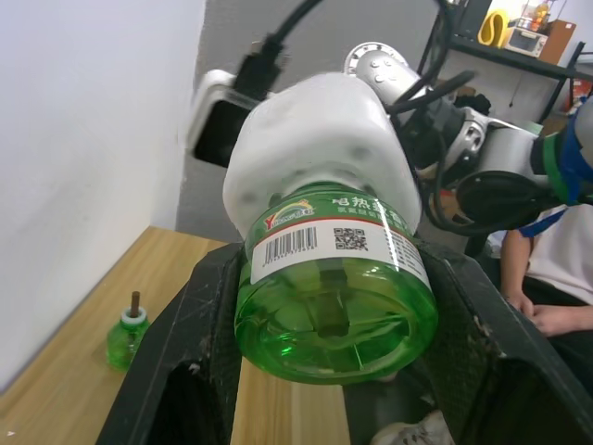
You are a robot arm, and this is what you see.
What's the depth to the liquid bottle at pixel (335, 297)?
66 millimeters
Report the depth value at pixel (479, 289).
67 millimeters
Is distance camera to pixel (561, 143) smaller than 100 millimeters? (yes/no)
no
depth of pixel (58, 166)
313 millimeters
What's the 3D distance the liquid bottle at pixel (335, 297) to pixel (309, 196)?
24 millimeters
